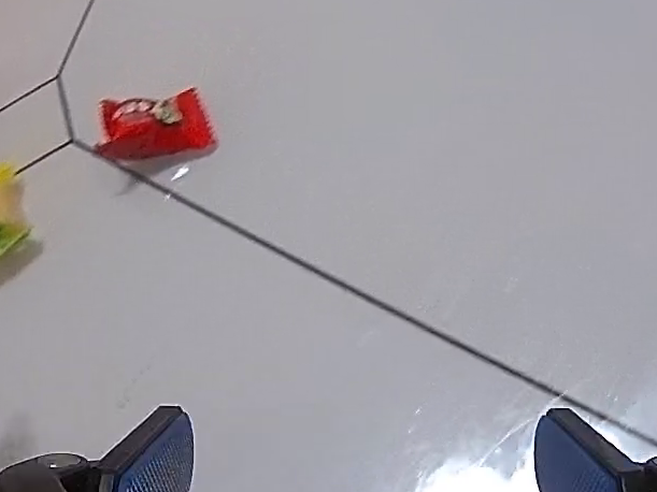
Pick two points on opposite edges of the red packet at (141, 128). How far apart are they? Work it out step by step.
True size ≈ 4.0 cm
Edges: (100, 133), (209, 121)
Apparent size = √((209 - 100)² + (133 - 121)²) = 110 px
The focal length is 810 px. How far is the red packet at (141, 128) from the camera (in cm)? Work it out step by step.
Distance = focal length · true size / apparent size = 810 · 4.0 / 110 = 29.5 cm
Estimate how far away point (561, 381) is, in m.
0.209
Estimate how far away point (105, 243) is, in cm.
27.4
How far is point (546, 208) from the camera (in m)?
0.239
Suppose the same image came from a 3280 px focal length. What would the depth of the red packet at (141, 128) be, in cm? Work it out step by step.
Distance = focal length · true size / apparent size = 3280 · 4.0 / 110 = 119.3 cm
